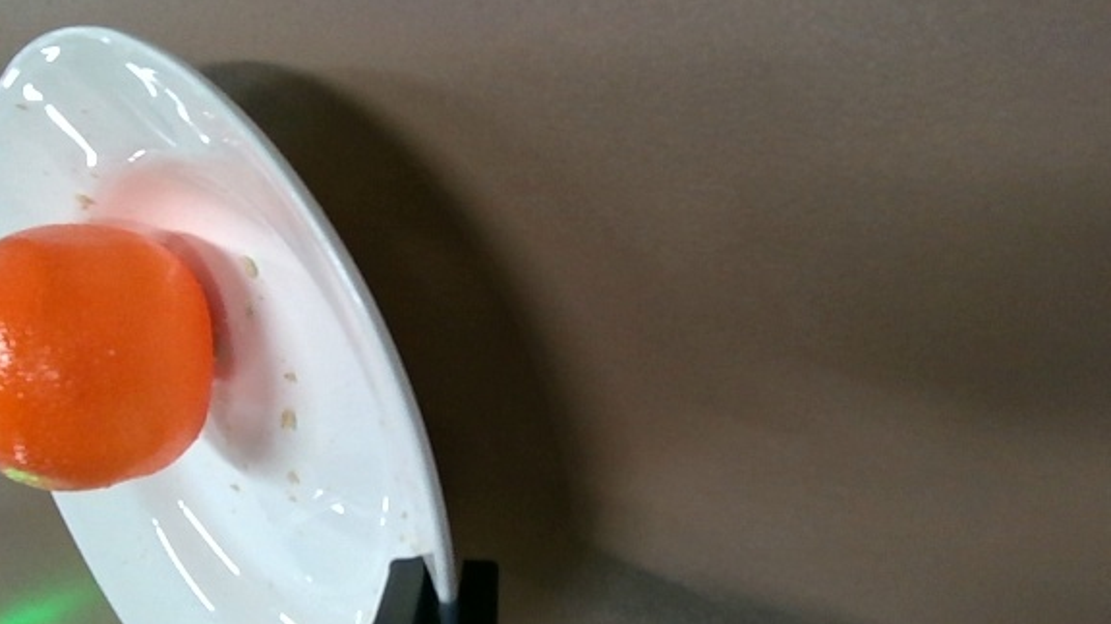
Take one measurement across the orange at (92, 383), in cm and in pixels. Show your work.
Physical size ≈ 7.0 cm
Opposite edges: (92, 225), (92, 489)
Size in pixels = 489 − 225 = 264 px
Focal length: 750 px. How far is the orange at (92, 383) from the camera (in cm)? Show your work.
Depth = focal length × physical size ÷ size in pixels = 750 × 7.0 ÷ 264 = 19.9 cm
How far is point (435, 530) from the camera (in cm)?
13.8
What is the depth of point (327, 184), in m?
0.178
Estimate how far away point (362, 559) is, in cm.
20.3
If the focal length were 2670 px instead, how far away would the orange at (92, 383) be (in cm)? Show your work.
Depth = focal length × physical size ÷ size in pixels = 2670 × 7.0 ÷ 264 = 70.8 cm
